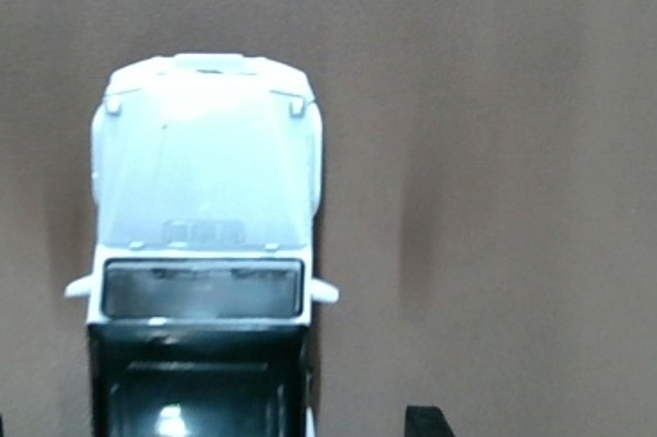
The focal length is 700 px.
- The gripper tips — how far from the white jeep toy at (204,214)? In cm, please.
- around 5.6 centimeters
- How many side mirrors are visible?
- There are two side mirrors visible.
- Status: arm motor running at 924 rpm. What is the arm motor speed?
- The arm motor is running at 924 rpm.
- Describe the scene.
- A white toy jeep with a black roof is seen from above on a plain brown surface. It sits on the left side, with its hood pointing to the top of the photo and its rear cut off at the bottom. Dark gripper tips show at the bottom edge, and the right side is mostly empty.
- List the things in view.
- Toy jeep, brown surface, black gripper tips
